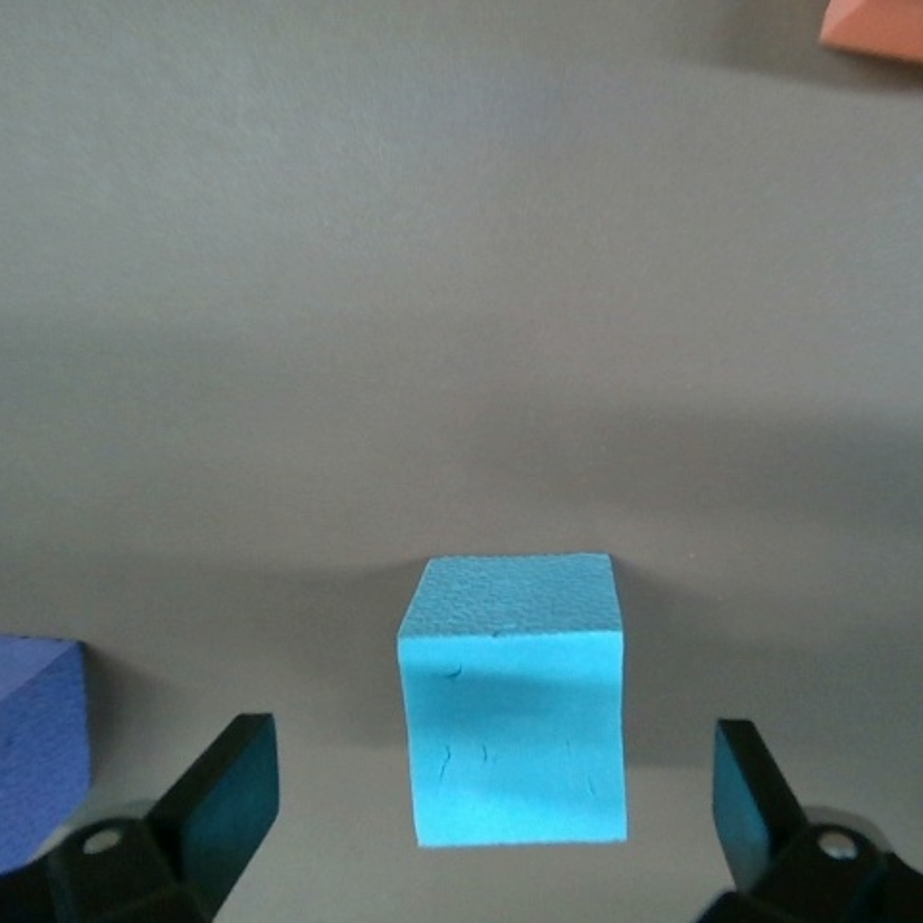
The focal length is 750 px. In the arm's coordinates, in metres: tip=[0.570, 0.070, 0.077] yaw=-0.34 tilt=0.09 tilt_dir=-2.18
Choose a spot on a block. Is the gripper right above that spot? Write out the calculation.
Block: pixel (510, 643)
Going straight down, the gripper lands at: (509, 679)
Offset right in the image ≈ 0.000 m
Offset up in the image ≈ 0.009 m
Image right, in the arm's axes = (cos(yaw), sin(yaw)) = (cos(-0.34), sin(-0.34)) = (0.943, -0.333)
Image up, in the arm's axes = (-sin(yaw), cos(yaw)) = (0.333, 0.943)
Move = offset right · image right + offset up · image up = 0.000 · (0.943, -0.333) + 0.009 · (0.333, 0.943) = (0.003, 0.008) m
Target = tip + move = (0.570, 0.070) + (0.003, 0.008) = (0.573, 0.078) m
Length of the move = √(0.003² + 0.008²) = 0.009 m
Lined up (within 0.02 m)? 0.009 < 0.02, so yes
